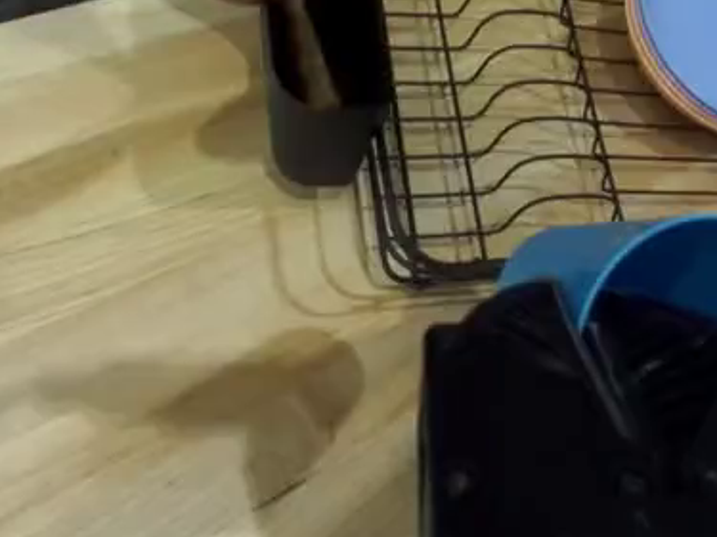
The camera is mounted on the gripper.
### Give me the direct distance from point <85, 455> to the dark utensil holder at <318, 140>. Reply in plain English.
In the real scene, point <85, 455> and the dark utensil holder at <318, 140> are separated by 20 cm, point to point.

### Between the dark utensil holder at <318, 140> and point <440, 201>, which is nearer the lens? Reply in plain English.
In the comparison between point <440, 201> and the dark utensil holder at <318, 140>, the closer to the camera is the dark utensil holder at <318, 140>.

### Depth of point <85, 455> from the viewer? Reply in plain English.
The z-distance from the camera to point <85, 455> is 36 cm.

